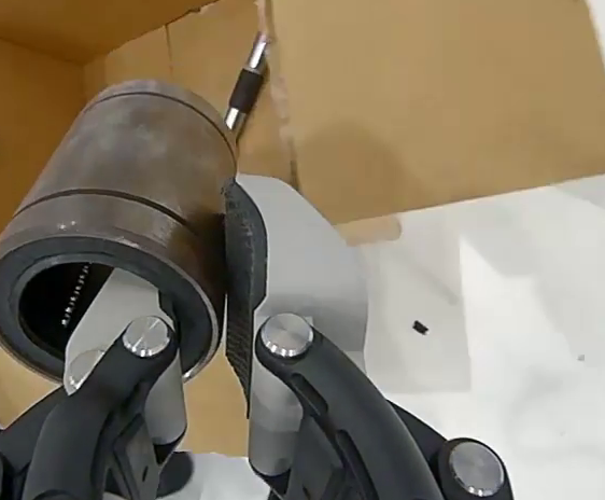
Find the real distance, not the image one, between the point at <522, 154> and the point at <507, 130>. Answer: Close to 0.4 in.
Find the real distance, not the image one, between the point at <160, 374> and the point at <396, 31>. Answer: Close to 7.0 in.
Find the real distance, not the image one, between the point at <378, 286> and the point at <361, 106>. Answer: Close to 7.6 in.
